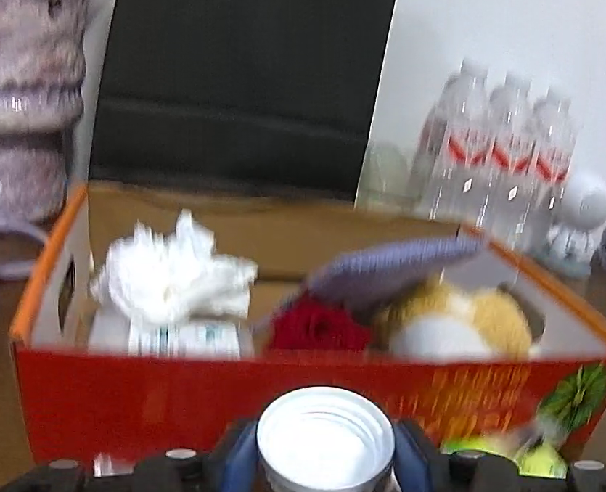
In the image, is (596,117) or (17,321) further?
(596,117)

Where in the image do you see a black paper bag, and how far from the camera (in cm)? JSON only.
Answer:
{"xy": [252, 57], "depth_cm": 47.3}

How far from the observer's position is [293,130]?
0.499 metres

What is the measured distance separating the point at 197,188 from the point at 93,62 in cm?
19.8

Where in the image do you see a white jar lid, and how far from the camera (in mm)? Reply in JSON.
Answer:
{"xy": [326, 449], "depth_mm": 126}

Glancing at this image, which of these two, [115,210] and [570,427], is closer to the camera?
[570,427]

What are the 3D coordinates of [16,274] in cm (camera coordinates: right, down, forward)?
(-22.4, 1.8, 38.2)

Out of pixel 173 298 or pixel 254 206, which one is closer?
pixel 173 298

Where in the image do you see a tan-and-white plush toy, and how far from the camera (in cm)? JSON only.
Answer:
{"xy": [459, 318], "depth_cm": 32.4}

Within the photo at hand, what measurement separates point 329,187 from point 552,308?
0.807 feet

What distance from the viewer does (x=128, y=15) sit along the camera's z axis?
434 millimetres

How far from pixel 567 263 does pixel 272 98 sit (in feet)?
1.489

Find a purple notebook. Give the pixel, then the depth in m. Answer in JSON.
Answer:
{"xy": [390, 264], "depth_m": 0.289}

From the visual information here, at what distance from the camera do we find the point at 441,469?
3.97 inches

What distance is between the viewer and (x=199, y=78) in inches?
18.48

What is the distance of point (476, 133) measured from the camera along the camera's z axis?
1.957ft

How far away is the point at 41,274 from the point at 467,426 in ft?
0.745

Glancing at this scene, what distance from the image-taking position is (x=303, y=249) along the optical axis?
1.477 ft

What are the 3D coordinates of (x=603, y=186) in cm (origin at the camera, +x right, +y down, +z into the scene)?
(39.6, -8.6, 63.9)

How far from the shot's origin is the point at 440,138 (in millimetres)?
602

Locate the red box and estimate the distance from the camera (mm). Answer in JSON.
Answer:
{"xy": [201, 406], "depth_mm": 214}

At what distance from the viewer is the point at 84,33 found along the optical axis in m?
0.474
